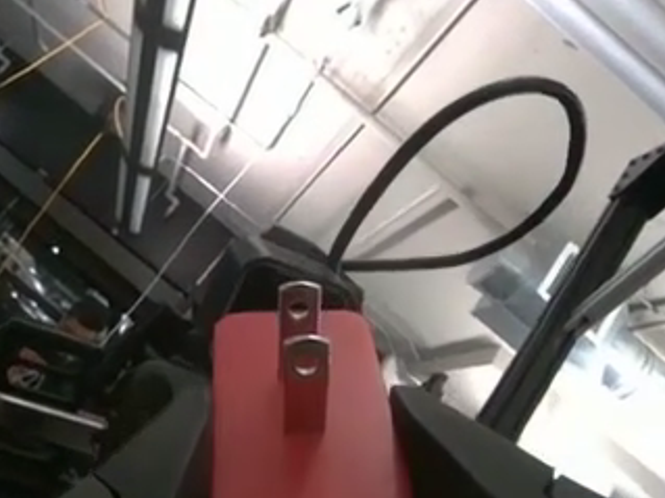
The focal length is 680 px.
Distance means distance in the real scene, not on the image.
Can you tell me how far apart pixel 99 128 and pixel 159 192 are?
2.173 feet

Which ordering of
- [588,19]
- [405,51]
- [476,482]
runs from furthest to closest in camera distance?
1. [405,51]
2. [588,19]
3. [476,482]

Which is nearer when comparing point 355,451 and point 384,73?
point 355,451

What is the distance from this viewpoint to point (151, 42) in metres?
3.304

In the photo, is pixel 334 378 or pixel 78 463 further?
pixel 78 463

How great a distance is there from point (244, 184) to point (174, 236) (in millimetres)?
816

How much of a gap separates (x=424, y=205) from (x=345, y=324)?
11.910 feet

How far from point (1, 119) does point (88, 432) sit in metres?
5.132

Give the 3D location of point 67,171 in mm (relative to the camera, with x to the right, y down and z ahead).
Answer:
(-1926, -563, 4761)

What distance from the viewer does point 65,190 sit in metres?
4.705

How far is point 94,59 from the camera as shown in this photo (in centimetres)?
451.3

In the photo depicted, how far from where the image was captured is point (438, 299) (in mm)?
3954

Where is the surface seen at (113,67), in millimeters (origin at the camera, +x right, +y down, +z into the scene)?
(-1463, -1205, 4446)

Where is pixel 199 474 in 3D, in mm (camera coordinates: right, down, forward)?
(-16, 28, 80)

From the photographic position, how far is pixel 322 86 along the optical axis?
11.451 feet

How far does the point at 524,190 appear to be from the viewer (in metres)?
3.280

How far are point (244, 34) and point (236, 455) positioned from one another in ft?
11.947

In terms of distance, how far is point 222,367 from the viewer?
106 millimetres

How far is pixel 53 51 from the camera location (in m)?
4.702

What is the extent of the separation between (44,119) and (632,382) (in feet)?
13.570

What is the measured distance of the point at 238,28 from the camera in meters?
3.513

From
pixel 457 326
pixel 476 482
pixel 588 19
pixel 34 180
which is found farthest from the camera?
pixel 34 180

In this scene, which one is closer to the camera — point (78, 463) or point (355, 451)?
point (355, 451)
